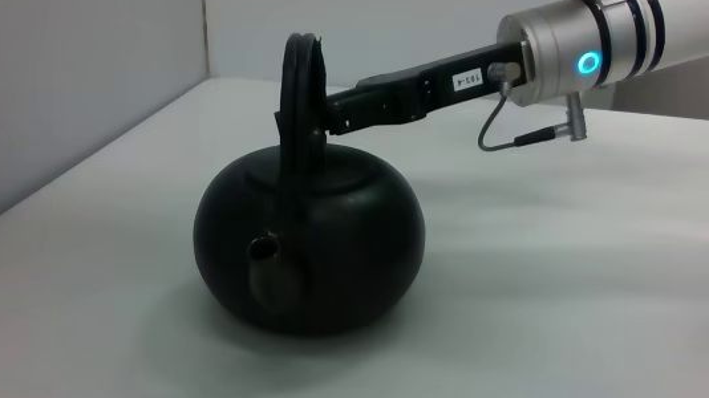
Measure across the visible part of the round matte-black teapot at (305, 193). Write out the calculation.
Physical size ≈ 11.7 cm
Edges: (240, 158), (421, 256)
Apparent size = √((421 - 240)² + (256 - 158)²) = 206 px
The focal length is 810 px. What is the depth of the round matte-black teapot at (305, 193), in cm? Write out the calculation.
Distance from the camera = focal length · physical size / apparent size = 810 · 11.7 / 206 = 46.0 cm
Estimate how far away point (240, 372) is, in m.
0.44
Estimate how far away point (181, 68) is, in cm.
85.0
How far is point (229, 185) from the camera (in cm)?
45.5
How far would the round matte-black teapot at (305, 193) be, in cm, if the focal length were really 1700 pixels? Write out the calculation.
Distance from the camera = focal length · physical size / apparent size = 1700 · 11.7 / 206 = 96.6 cm
